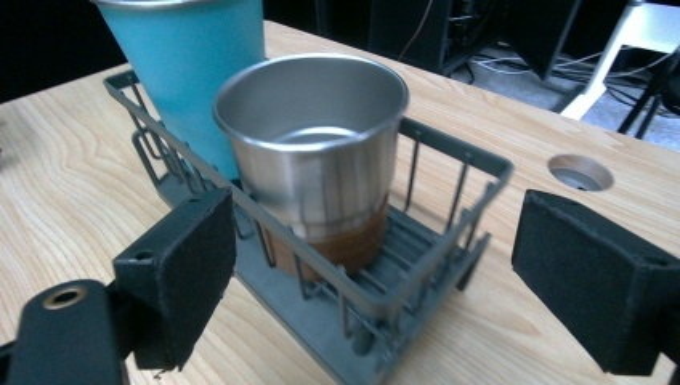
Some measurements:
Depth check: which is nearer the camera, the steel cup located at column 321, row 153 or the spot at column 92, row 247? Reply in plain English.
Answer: The steel cup located at column 321, row 153 sits closer.
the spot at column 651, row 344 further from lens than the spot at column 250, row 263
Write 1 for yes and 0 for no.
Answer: 0
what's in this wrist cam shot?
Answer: Two cups sit in a small wire basket on a wooden table, with black gripper jaws on either side and cables on the floor behind.
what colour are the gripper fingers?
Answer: The gripper fingers are black.
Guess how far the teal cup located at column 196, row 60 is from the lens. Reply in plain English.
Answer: I'd estimate 16.4 centimetres.
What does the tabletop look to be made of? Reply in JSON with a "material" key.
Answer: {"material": "wood or wood laminate"}
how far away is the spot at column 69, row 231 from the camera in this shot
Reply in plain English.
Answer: Somewhere near 26.3 centimetres.
